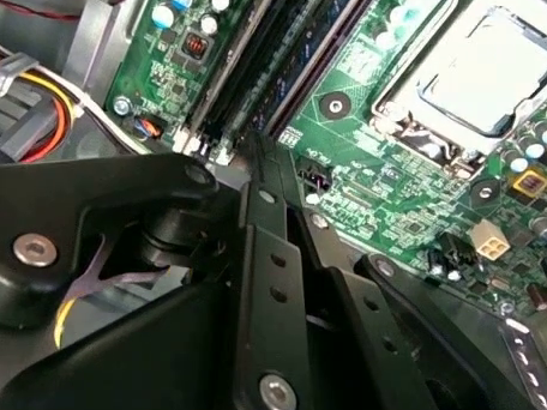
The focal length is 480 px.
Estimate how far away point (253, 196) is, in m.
0.121
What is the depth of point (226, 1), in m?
0.156
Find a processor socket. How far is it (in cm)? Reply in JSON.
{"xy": [500, 44], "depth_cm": 15.9}
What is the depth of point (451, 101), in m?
0.172
